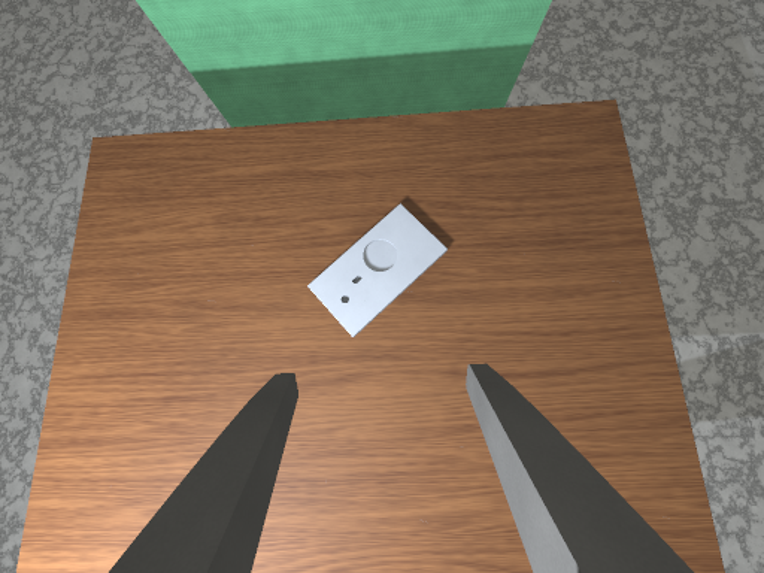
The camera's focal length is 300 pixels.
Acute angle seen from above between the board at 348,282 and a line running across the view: 43 degrees
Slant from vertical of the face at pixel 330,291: 90 degrees
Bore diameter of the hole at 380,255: 4 centimeters
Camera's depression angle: 78 degrees
